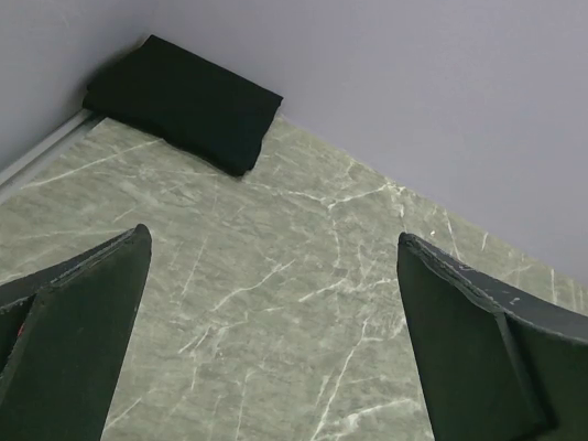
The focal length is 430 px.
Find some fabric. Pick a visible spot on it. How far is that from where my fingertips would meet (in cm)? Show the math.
Where the fingertips would meet: pixel (271, 240), depth: about 14.9 cm
Fabric: pixel (164, 92), depth: about 60.3 cm
Ahead = object depth - fingertip depth = 60.3 - 14.9 = 45.4 cm
Right of the fingertips: about -16.9 cm
Down from the fingertips: about -15.4 cm
Distance = sqrt(ahead^2 + right^2 + down^2) = sqrt(45.4^2 + (-16.9)^2 + (-15.4)^2) = 50.8 cm
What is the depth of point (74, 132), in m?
0.519
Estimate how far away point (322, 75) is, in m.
0.692
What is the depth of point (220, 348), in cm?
40.1
